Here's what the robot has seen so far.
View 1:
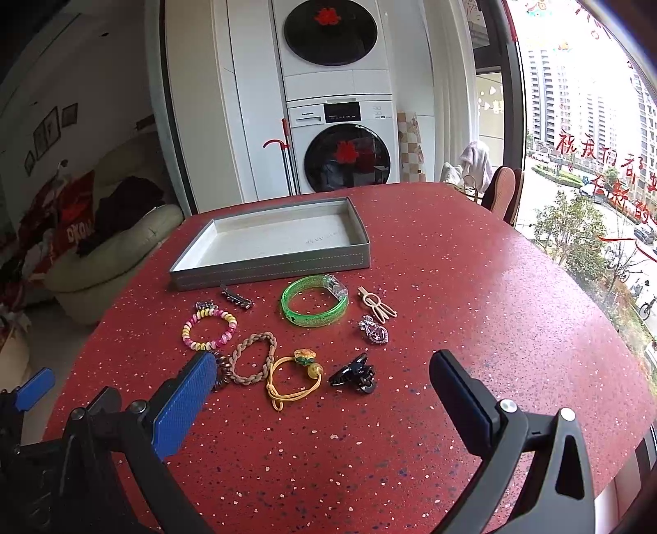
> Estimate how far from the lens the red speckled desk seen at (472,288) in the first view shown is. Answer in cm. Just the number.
27.1
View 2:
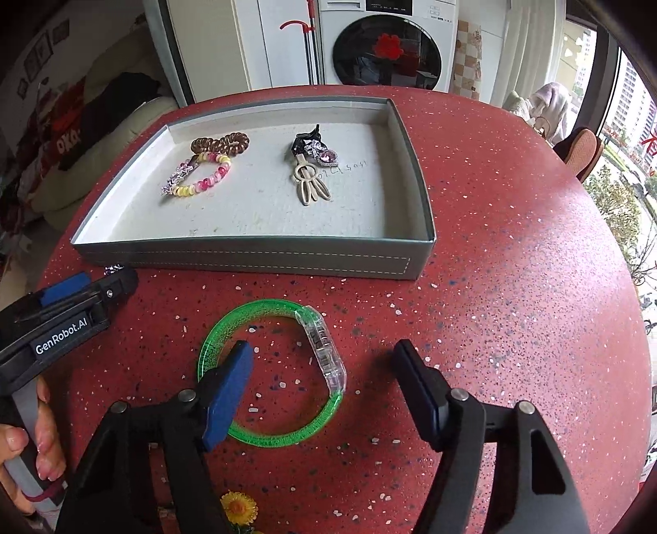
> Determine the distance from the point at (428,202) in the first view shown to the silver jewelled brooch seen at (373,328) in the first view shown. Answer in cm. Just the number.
40.5
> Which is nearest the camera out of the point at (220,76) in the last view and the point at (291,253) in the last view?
point at (291,253) in the last view
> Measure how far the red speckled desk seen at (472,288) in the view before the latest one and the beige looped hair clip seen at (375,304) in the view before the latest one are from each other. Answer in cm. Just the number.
12.7
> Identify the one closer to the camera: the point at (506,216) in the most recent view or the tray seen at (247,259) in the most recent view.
tray seen at (247,259) in the most recent view
